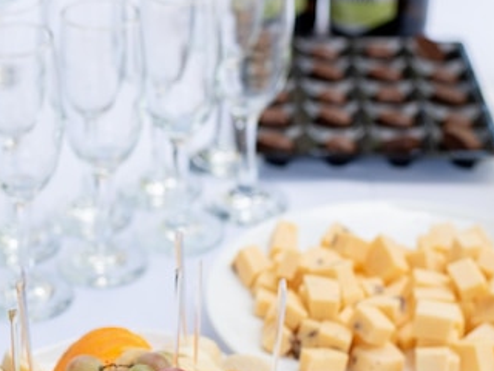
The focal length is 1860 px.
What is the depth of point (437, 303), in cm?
118.6
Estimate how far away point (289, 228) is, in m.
1.307
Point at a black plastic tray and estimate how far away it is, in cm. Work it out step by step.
Location: (378, 102)
Opposite edges: (274, 102), (487, 108)
Size in the image = sqrt((487 - 274)^2 + (108 - 102)^2) = 213 px
True size ≈ 17.6 cm
Depth = focal length * true size / size in the image = 1860 * 17.6 / 213 = 153.7 cm
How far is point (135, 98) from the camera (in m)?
1.255
